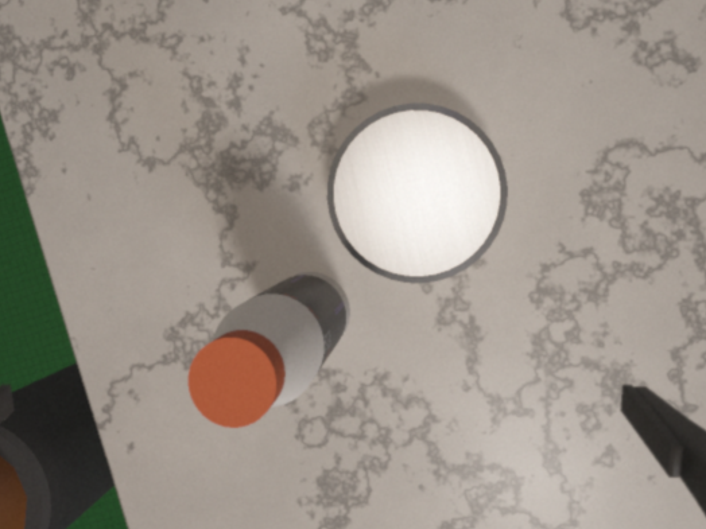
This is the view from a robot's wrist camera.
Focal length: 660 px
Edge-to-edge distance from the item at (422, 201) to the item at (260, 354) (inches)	0.8
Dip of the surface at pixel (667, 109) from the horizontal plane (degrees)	0
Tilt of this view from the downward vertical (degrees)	9
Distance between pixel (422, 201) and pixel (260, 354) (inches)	4.8
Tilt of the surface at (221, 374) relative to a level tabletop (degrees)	0
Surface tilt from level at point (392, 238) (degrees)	0
